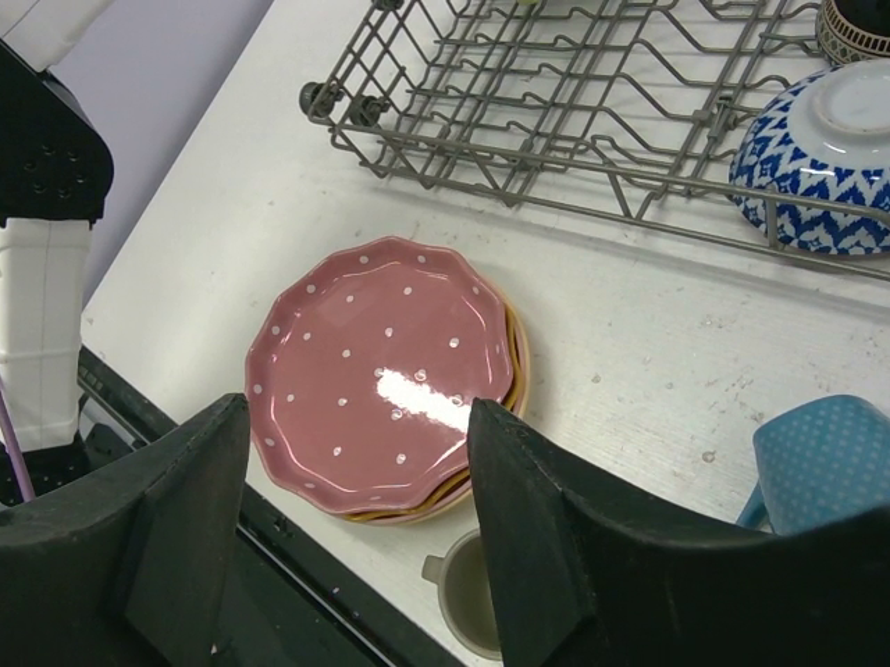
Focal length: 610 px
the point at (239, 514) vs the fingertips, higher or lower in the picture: lower
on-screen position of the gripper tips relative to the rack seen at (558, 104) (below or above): below
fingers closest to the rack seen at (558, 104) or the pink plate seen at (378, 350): the pink plate
